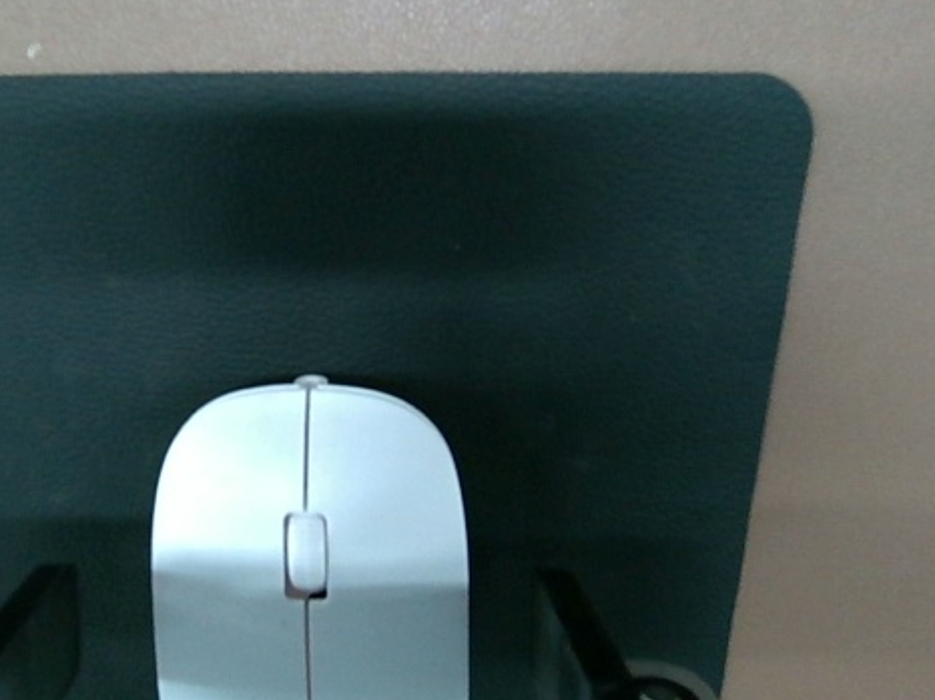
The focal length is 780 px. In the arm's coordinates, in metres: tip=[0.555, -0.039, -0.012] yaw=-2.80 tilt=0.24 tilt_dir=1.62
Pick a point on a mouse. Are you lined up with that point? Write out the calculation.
Mouse: at (307, 576)
Spot straight below the gripper: (306, 587)
Error right in the image ≈ 0.004 m
Error up in the image ≈ 0.020 m
Image right, in the arm's axes = (cos(yaw), sin(yaw)) = (cos(-2.80), sin(-2.80)) = (-0.942, -0.335)
Image up, in the arm's axes = (-sin(yaw), cos(yaw)) = (0.335, -0.942)
Move = error right × image right + error up × image up = 0.004 × (-0.942, -0.335) + 0.020 × (0.335, -0.942) = (0.003, -0.020) m
Target = tip + move = (0.555, -0.039) + (0.003, -0.020) = (0.558, -0.059) m
Length of the move = √(0.003² + (-0.020)²) = 0.02022 m
Lined up (within 0.02 m)? 0.02022 ≥ 0.02, so no
